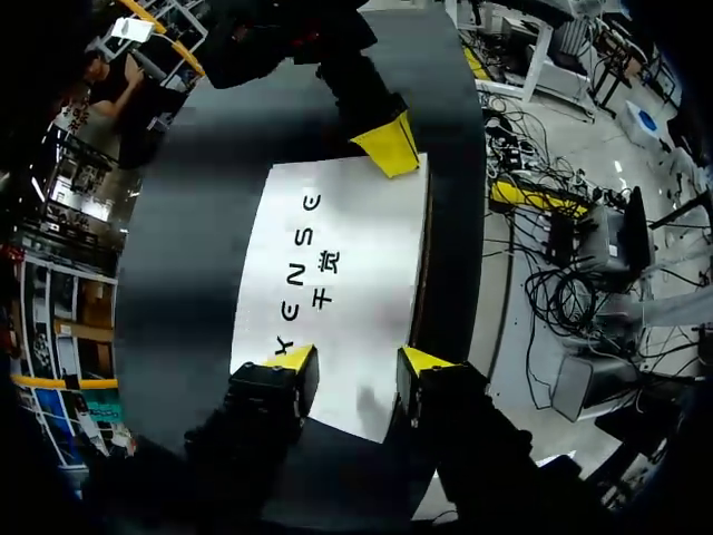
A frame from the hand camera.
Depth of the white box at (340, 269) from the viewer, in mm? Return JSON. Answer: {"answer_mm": 152}
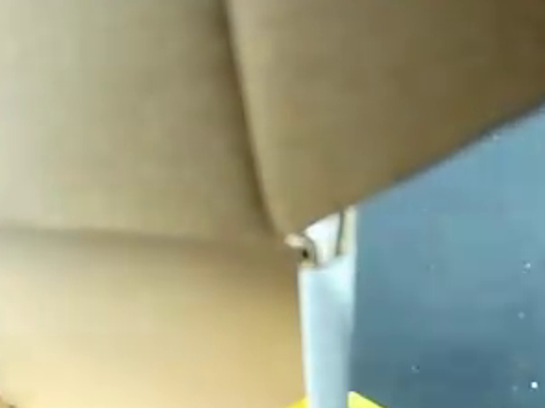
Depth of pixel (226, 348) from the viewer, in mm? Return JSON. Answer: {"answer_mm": 105}
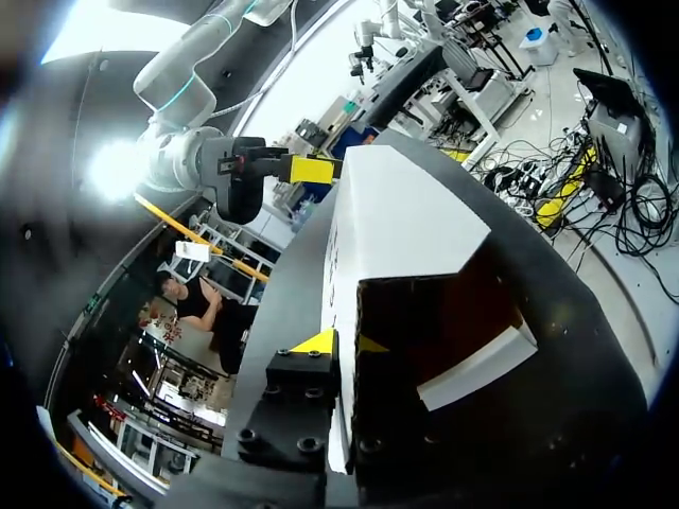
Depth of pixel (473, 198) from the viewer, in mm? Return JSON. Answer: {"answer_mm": 165}
